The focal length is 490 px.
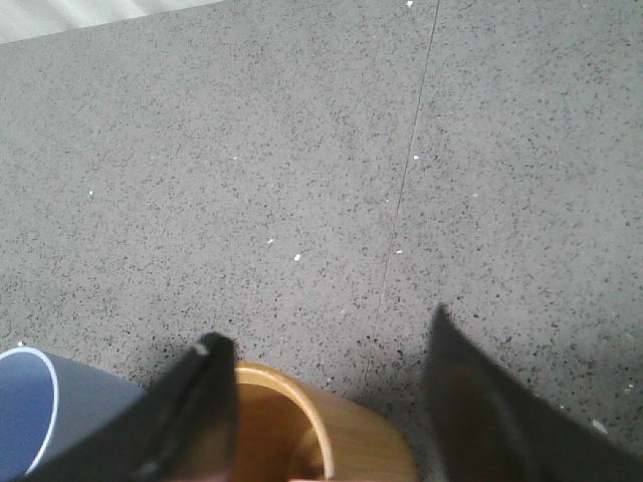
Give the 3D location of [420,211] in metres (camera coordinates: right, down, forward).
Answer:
(0.069, -0.012, 0.336)

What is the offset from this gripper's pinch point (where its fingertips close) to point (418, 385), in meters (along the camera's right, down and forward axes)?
(0.055, 0.058, 0.171)

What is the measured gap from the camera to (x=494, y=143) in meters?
0.337

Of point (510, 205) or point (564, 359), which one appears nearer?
point (564, 359)

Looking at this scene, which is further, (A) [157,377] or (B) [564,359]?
(A) [157,377]

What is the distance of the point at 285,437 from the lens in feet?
0.911

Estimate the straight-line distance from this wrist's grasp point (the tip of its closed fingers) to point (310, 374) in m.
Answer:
0.209

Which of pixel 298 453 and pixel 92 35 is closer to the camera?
pixel 298 453

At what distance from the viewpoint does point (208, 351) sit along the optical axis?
9.9 centimetres

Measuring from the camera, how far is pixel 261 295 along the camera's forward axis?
0.357 meters

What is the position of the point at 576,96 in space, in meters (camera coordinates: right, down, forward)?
(0.170, -0.087, 0.329)

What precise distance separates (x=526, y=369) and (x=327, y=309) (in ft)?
0.411

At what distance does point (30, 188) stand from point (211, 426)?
20.69 inches

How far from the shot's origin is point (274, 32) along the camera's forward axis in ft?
1.580

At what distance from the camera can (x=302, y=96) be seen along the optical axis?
1.408 feet

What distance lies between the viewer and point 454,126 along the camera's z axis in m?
0.355

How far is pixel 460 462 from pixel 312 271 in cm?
25.9

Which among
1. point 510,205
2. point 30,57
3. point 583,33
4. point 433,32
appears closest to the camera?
point 510,205

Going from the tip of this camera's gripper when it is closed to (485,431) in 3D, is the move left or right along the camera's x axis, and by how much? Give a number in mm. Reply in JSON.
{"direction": "right", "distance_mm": 23}

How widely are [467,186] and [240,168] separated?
190mm

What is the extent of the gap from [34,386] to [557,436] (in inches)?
12.34

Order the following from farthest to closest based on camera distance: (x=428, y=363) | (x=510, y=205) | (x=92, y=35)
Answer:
1. (x=92, y=35)
2. (x=510, y=205)
3. (x=428, y=363)

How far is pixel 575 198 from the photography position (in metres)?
0.300

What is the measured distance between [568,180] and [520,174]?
0.027m

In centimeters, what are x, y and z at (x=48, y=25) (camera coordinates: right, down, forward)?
(-34.9, -26.4, 64.6)

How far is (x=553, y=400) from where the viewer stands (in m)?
0.259

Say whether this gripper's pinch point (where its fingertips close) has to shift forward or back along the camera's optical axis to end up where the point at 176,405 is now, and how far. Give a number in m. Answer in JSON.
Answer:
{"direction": "back", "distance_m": 0.036}
